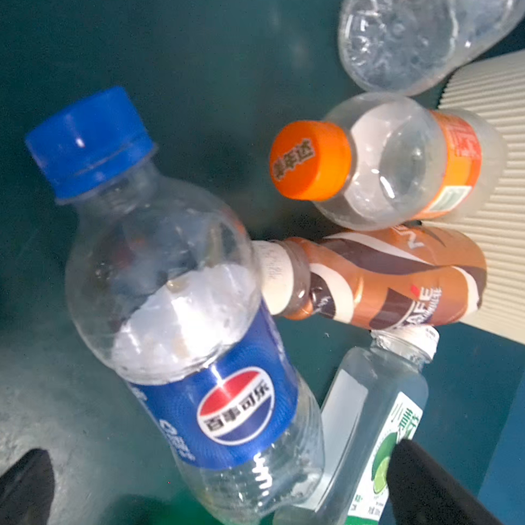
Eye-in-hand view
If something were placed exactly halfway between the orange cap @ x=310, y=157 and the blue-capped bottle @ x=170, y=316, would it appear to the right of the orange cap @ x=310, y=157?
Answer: no
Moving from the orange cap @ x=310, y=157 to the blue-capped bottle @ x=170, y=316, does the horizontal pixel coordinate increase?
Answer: no
